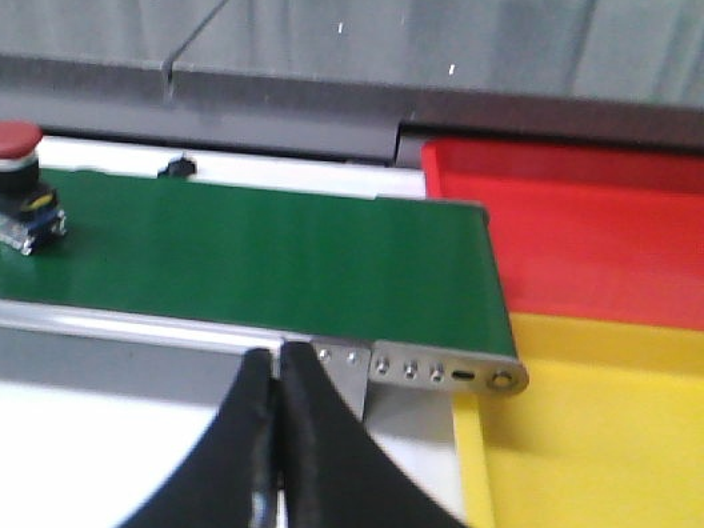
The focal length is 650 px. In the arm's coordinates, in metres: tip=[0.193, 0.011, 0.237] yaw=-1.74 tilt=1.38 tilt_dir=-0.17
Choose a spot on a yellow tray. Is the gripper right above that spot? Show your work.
Yellow tray: at (599, 447)
Going straight down, the gripper lands: below the picture
Error right in the picture ≈ 0.183 m
Error up in the picture ≈ 0.172 m
Picture right, in the arm's axes = (cos(yaw), sin(yaw)) = (cos(-1.74), sin(-1.74)) = (-0.168, -0.986)
Picture up, in the arm's axes = (-sin(yaw), cos(yaw)) = (0.986, -0.168)
Move = error right × picture right + error up × picture up = 0.183 × (-0.168, -0.986) + 0.172 × (0.986, -0.168) = (0.139, -0.209) m
New position = tip + move = (0.193, 0.011) + (0.139, -0.209) = (0.332, -0.198) m
Distance to move = √(0.139² + (-0.209)²) = 0.251 m
Lined up (within 0.02 m)? 0.251 ≥ 0.02, so no
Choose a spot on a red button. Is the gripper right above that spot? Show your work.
Red button: at (16, 184)
Going straight down, the gripper lands: below the picture
Error right in the picture ≈ -0.158 m
Error up in the picture ≈ 0.264 m
Picture right, in the arm's axes = (cos(yaw), sin(yaw)) = (cos(-1.74), sin(-1.74)) = (-0.168, -0.986)
Picture up, in the arm's axes = (-sin(yaw), cos(yaw)) = (0.986, -0.168)
Move = error right × picture right + error up × picture up = -0.158 × (-0.168, -0.986) + 0.264 × (0.986, -0.168) = (0.287, 0.111) m
New position = tip + move = (0.193, 0.011) + (0.287, 0.111) = (0.480, 0.122) m
Distance to move = √(0.287² + 0.111²) = 0.308 m
Lined up (within 0.02 m)? 0.308 ≥ 0.02, so no
